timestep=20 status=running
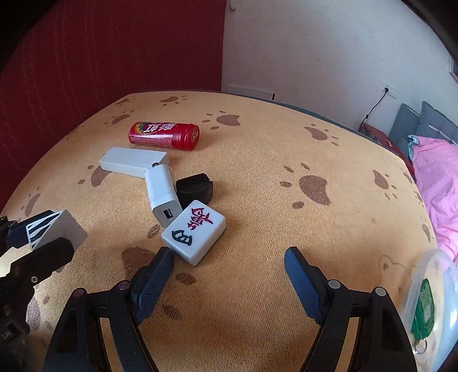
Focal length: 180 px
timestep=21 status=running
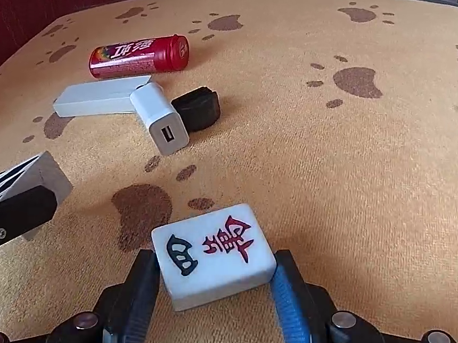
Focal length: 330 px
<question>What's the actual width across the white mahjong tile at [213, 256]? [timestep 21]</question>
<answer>3.9 cm.</answer>
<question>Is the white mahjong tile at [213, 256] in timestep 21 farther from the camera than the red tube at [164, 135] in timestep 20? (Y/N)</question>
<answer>N.</answer>
